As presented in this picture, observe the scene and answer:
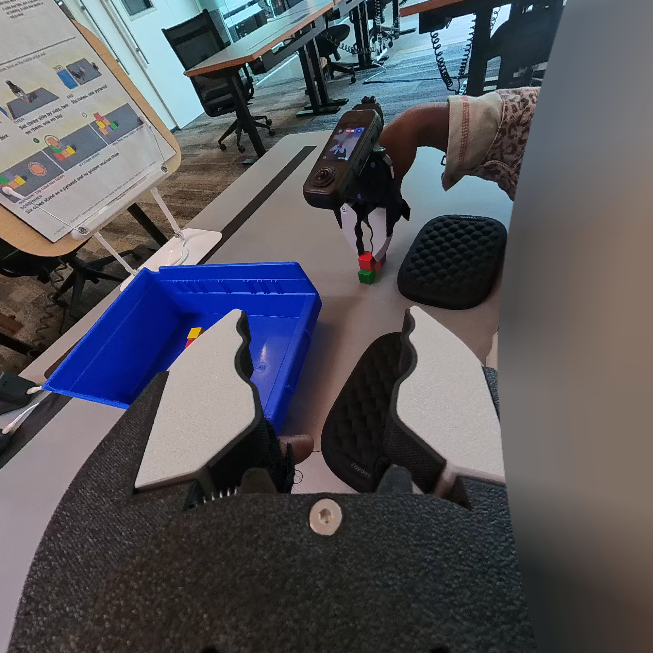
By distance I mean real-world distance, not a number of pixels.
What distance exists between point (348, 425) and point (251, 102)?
5240 mm

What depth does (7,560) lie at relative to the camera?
0.327 m

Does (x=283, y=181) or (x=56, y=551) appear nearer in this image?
(x=56, y=551)

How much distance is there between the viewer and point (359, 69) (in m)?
3.598

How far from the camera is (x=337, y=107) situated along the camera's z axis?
9.709 feet

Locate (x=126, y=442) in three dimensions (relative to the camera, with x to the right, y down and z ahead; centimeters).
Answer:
(-4.9, 2.8, 6.7)

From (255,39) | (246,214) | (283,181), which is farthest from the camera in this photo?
(255,39)

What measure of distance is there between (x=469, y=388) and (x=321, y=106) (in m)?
3.879

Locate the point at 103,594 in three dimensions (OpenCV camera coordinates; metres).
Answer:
(-0.034, 0.041, 0.041)

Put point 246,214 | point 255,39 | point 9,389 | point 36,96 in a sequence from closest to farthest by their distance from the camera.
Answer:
point 36,96
point 9,389
point 246,214
point 255,39

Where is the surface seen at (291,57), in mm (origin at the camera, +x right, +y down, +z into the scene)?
(-618, -4766, 4857)

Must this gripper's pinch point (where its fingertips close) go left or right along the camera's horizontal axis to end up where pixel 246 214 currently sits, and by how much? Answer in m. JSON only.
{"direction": "left", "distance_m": 0.199}

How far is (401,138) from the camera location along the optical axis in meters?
0.321

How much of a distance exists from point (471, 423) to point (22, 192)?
0.635m

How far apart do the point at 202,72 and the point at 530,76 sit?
235.5 centimetres

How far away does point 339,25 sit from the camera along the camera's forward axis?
313.4 centimetres

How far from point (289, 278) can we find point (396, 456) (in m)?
0.320

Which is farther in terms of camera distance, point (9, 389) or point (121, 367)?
point (9, 389)

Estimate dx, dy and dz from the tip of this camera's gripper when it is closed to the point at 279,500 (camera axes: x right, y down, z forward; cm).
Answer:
(-0.9, 4.2, -9.2)

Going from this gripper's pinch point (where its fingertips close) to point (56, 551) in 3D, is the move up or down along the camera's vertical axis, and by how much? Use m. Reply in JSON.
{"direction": "down", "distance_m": 0.049}

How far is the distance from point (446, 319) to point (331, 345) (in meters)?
0.157

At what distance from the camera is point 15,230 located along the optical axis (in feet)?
1.338

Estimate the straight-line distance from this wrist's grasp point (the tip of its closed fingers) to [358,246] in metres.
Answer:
0.286

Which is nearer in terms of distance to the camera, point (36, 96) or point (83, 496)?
point (83, 496)

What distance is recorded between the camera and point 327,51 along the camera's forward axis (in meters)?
3.179

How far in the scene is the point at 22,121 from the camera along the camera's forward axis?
401 mm

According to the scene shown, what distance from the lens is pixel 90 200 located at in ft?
1.519
